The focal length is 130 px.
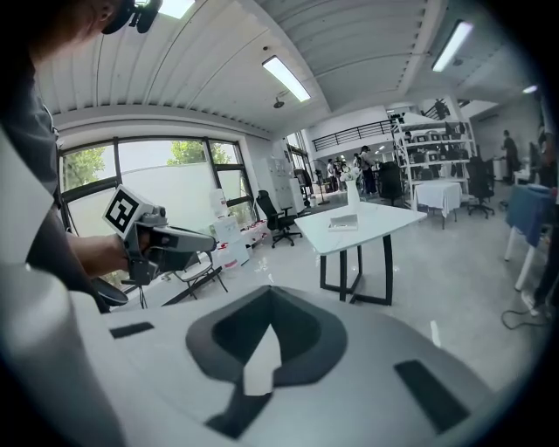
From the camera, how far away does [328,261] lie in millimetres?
1665

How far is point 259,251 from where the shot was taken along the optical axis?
263.0cm

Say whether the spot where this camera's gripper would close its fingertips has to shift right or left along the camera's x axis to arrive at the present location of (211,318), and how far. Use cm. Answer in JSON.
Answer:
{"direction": "left", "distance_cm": 2.4}

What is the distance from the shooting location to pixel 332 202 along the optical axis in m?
3.972

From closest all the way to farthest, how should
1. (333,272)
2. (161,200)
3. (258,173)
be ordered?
1. (333,272)
2. (161,200)
3. (258,173)

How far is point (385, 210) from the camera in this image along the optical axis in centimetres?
71.7

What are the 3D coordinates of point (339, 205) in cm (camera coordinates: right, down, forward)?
(192.5, -48.8, 354.0)

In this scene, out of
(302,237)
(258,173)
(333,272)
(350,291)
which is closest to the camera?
(350,291)

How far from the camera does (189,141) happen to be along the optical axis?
2.118 m

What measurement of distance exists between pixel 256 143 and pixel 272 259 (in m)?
3.055

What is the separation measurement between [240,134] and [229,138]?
0.292 metres

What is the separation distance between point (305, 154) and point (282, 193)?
254.7 centimetres

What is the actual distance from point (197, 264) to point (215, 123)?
2.633m

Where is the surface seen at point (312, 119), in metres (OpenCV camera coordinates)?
(1.060, -2.778, 2.912)

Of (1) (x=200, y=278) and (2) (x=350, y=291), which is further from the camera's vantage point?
(1) (x=200, y=278)

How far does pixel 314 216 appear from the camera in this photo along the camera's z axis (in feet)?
3.564

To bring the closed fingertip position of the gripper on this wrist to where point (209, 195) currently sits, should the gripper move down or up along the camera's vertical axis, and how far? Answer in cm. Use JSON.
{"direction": "up", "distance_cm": 47.6}

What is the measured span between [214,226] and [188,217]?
56.9 cm

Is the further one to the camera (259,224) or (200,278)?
(259,224)

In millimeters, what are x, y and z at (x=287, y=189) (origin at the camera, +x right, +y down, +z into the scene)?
(408, -914, 3504)

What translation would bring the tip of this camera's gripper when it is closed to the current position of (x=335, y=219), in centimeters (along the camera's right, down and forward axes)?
(39.9, -7.1, 66.3)

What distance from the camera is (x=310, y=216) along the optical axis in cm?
114.3

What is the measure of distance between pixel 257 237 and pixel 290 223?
809 millimetres

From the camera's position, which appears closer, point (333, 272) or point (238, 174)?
point (333, 272)

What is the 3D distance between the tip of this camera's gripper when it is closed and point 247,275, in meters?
1.959

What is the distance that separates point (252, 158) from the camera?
3135 millimetres

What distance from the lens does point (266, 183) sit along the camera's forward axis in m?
3.079
